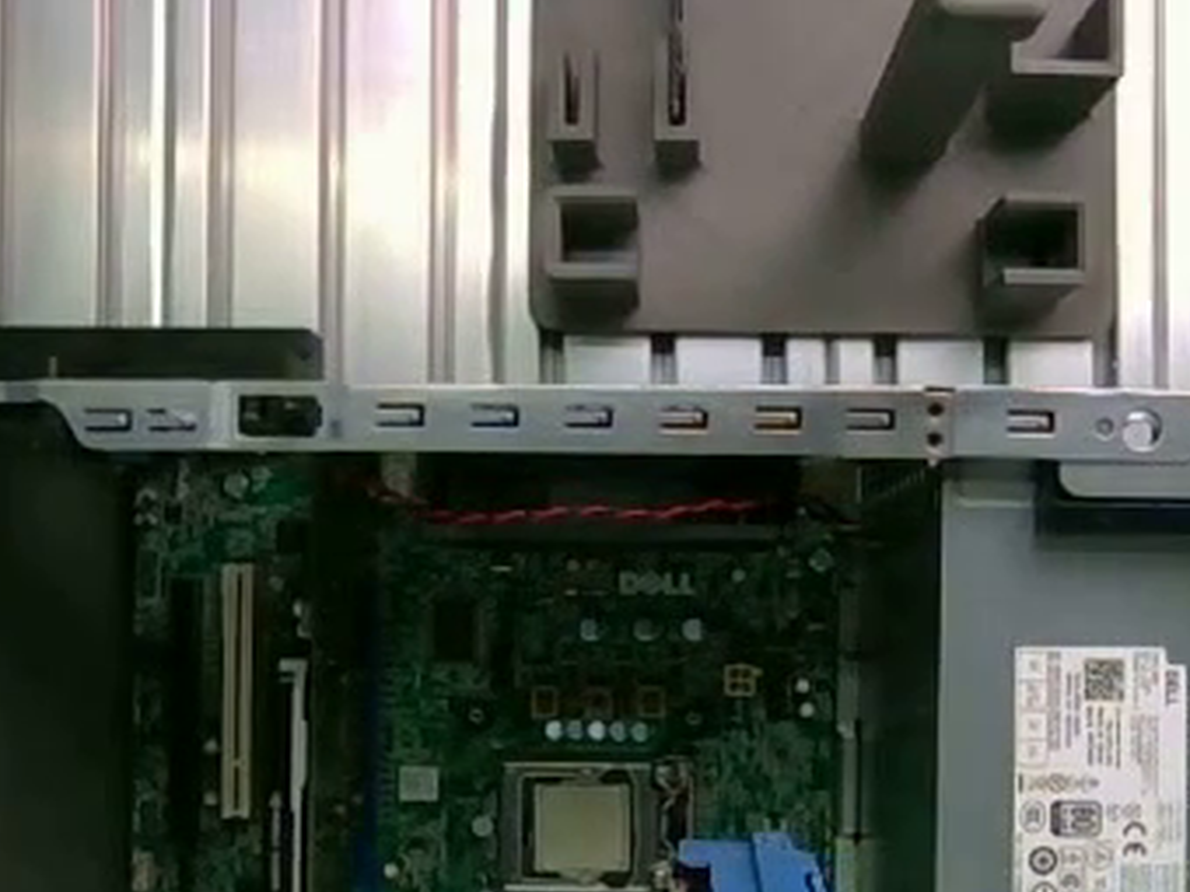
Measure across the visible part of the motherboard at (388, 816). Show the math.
True size ≈ 24.1 cm
Opposite edges: (133, 813), (833, 823)
Size in pixels = √((833 − 133)² + (823 − 813)²) = 700 px
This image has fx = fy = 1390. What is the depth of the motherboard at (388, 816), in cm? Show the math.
Depth = focal length × true size ÷ size in pixels = 1390 × 24.1 ÷ 700 = 47.9 cm
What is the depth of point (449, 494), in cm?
34.0
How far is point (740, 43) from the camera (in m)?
0.49
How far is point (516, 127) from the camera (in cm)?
49.2
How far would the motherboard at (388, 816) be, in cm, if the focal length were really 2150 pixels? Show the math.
Depth = focal length × true size ÷ size in pixels = 2150 × 24.1 ÷ 700 = 74.0 cm
